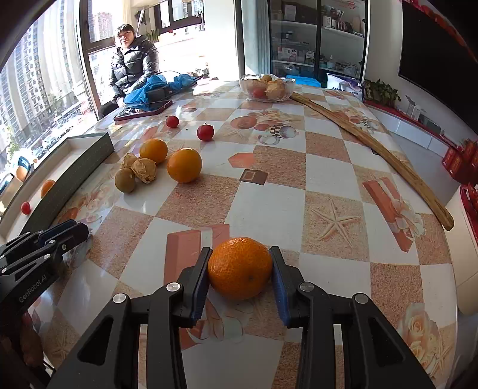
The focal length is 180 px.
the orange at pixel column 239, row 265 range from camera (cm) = 9.2
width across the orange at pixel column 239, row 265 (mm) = 35
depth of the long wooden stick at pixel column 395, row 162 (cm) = 18.0
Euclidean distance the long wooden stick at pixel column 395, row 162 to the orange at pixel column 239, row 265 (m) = 0.246
